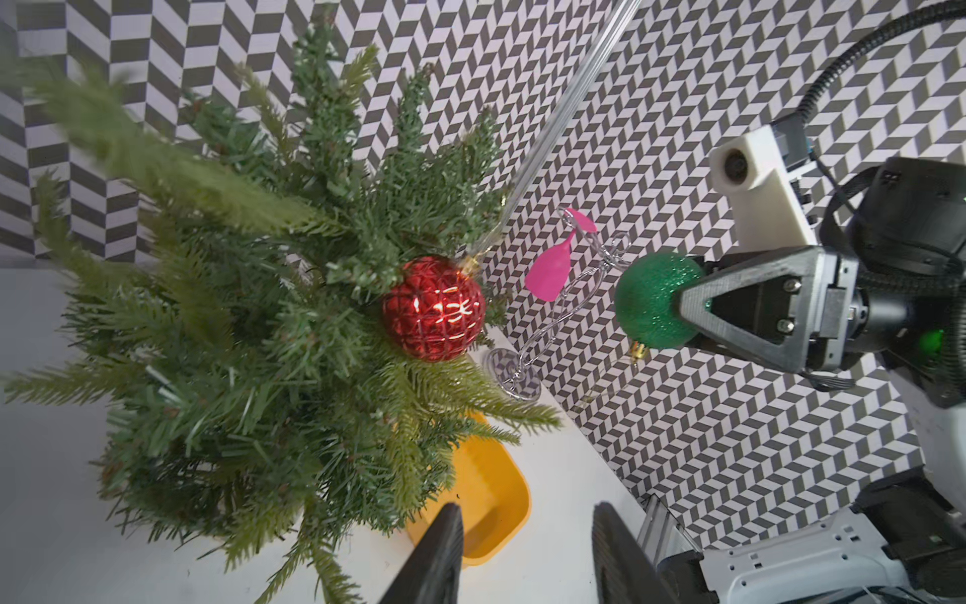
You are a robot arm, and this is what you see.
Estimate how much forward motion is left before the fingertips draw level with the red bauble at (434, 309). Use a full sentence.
The forward distance from the fingertips along the approach axis to the red bauble at (434, 309) is 3.5 inches.
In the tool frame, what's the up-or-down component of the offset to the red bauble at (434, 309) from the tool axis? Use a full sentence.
In the wrist view, the vertical jog that puts the tool tip in line with the red bauble at (434, 309) is 0.6 inches up.
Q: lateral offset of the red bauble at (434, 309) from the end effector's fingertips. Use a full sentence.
The horizontal offset in the image from the tool tip to the red bauble at (434, 309) is 1.3 inches to the left.
